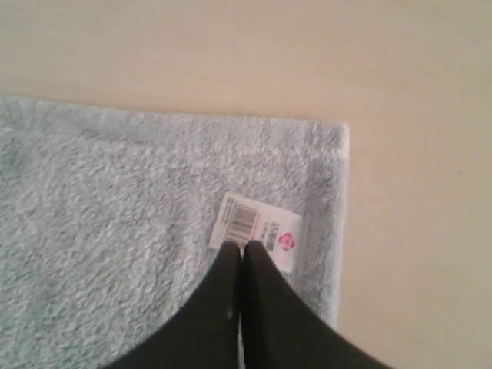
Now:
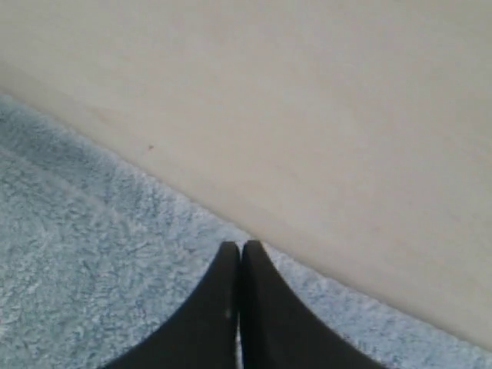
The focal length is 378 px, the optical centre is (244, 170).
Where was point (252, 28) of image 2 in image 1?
[120, 20]
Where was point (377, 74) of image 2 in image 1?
[216, 26]
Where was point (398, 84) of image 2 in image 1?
[233, 28]
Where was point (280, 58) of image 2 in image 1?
[144, 33]
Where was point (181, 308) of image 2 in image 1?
on the gripper
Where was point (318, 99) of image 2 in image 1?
[178, 53]
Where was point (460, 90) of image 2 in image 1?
[278, 20]
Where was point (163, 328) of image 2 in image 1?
on the gripper
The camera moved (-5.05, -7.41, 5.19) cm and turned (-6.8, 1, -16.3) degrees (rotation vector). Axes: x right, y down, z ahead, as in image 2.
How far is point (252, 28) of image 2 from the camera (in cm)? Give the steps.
Same point in image 1: (120, 20)
Lens distortion: small
Without the rotation = (120, 20) rotated by (6.8, -1, 16.3) degrees = (162, -68)
Shift in y = -68 - 28 = -96 px
Pixels from centre = -68 - 170 = -238 px
Depth = (focal length * move down - pixels from centre * move ahead) / shift = (378 * (-7.41) - (-238) * 5.19) / (-96) = (-2800.98 - (-1235.22)) / (-96) = -1565.76 / (-96) = 16.3 cm
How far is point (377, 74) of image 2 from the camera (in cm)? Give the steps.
Same point in image 1: (216, 26)
Lens distortion: small
Without the rotation = (216, 26) rotated by (6.8, -1, 16.3) degrees = (258, -31)
Shift in x = 258 - 377 = -119 px
Pixels from centre = 258 - 244 = 14 px
Depth = (focal length * move right - pixels from centre * move ahead) / shift = (378 * (-5.05) - 14 * 5.19) / (-119) = (-1908.9 - 72.66) / (-119) = -1981.56 / (-119) = 16.7 cm
